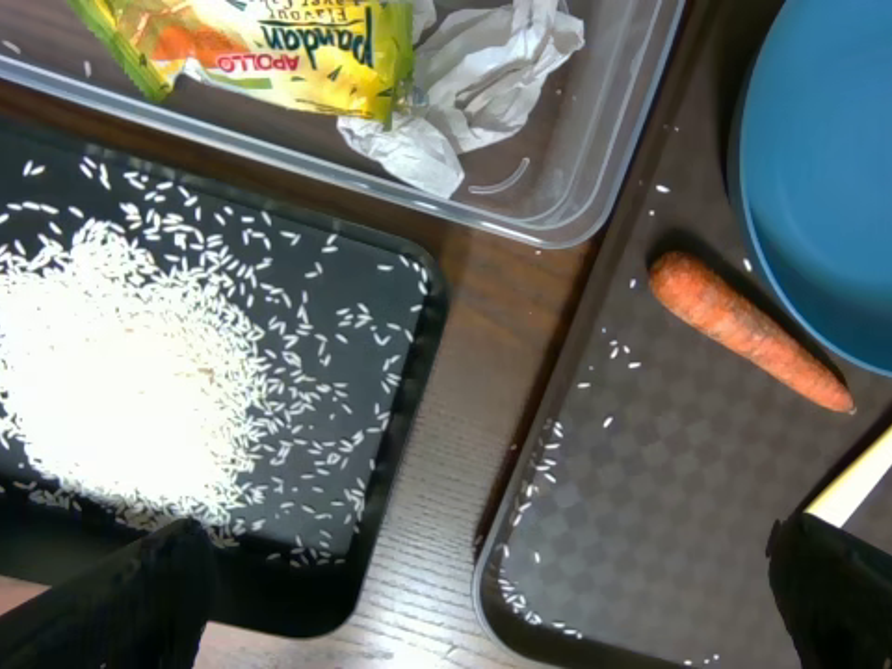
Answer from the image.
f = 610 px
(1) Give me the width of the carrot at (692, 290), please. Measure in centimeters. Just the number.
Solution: 2.2
